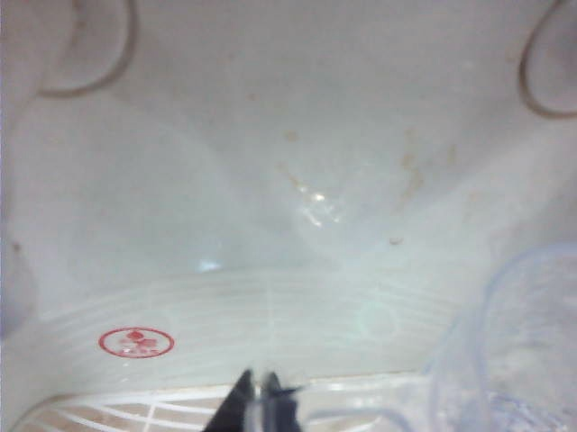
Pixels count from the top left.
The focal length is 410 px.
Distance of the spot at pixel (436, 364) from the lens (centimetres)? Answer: 19.4 centimetres
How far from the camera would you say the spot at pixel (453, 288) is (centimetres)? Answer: 14.3 centimetres
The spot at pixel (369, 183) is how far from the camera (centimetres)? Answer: 10.0 centimetres
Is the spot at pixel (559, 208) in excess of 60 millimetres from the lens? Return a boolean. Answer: true
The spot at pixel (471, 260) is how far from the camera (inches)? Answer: 5.2 inches
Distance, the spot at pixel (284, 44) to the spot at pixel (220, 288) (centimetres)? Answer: 8.1 centimetres
